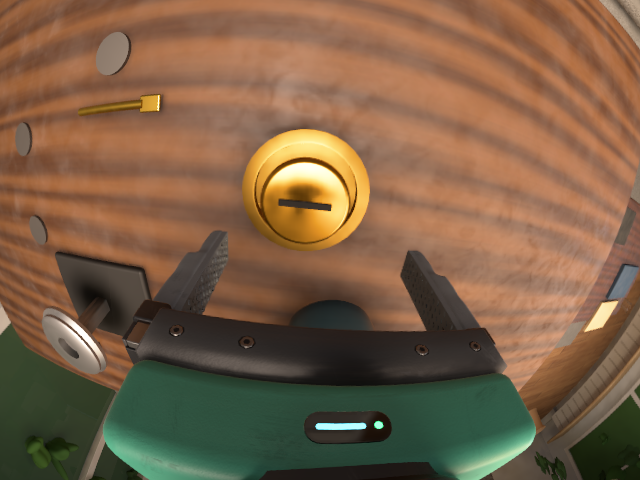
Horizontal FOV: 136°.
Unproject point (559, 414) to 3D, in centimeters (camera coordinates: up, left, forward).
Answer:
(-278.5, -382.3, 243.6)

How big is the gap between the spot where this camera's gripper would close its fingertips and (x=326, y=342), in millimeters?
95

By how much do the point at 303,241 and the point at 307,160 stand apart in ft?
0.231

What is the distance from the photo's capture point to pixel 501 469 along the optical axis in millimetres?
2394

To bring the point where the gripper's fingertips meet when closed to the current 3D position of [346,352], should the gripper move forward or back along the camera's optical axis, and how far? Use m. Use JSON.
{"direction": "back", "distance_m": 0.095}

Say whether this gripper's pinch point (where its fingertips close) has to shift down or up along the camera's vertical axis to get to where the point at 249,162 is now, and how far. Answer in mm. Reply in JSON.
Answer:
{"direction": "up", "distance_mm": 79}

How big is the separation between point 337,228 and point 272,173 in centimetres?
7.2

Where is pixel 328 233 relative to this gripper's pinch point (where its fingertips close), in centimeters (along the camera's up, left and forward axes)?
(1.5, -0.8, 6.8)

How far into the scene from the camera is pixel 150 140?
222 millimetres

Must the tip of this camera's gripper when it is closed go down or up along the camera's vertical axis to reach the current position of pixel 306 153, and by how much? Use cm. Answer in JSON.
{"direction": "up", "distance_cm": 8.8}

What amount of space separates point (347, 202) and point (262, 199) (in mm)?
70

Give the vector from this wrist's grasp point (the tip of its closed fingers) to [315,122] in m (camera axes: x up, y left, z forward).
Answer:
(0.114, 0.003, 0.061)

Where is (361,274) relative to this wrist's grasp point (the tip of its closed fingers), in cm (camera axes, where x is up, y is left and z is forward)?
(-2.9, -4.7, 13.4)

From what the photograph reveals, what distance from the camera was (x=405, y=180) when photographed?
0.827ft

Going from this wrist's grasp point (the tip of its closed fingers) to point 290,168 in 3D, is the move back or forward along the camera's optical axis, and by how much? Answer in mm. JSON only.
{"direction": "forward", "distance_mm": 42}

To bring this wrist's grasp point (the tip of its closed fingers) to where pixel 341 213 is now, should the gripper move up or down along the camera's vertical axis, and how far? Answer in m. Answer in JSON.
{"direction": "up", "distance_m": 0.031}

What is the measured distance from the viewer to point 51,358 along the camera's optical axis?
0.405 metres

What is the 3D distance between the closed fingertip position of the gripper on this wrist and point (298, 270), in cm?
13.3

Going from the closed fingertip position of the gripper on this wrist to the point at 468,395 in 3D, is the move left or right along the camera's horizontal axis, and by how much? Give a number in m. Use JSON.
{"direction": "right", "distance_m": 0.040}

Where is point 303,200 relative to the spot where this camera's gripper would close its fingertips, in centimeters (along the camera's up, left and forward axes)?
(4.1, 1.2, 5.4)
